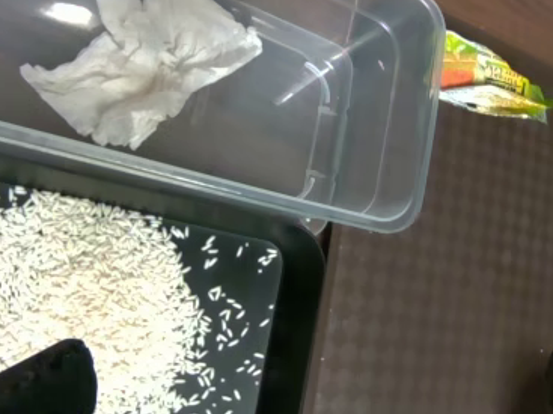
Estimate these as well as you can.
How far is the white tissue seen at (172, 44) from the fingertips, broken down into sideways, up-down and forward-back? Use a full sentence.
Reaching the white tissue seen at (172, 44) means the fingers travel 82 mm left, 28 mm up and 210 mm forward.
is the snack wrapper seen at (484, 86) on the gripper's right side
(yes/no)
yes
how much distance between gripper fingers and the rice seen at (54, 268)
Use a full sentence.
Distance from the claw tips to the rice seen at (54, 268) is estimated at 217 mm.
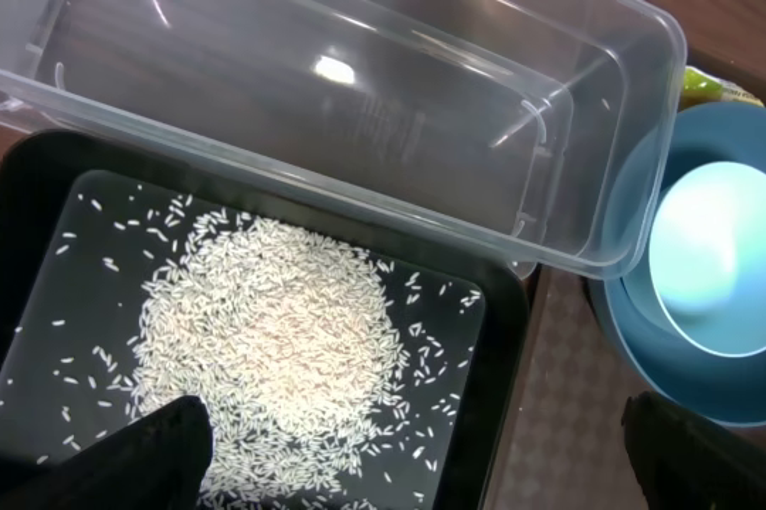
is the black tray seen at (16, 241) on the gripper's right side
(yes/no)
no
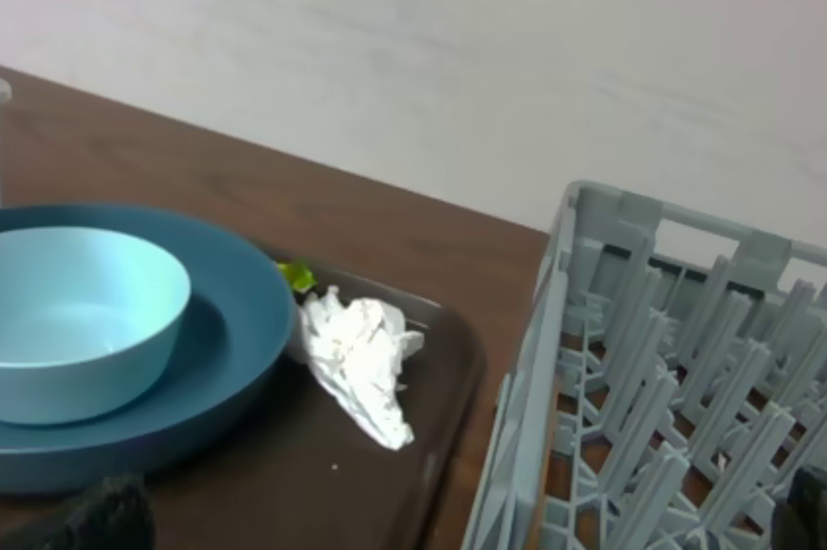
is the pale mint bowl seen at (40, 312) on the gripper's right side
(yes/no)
no
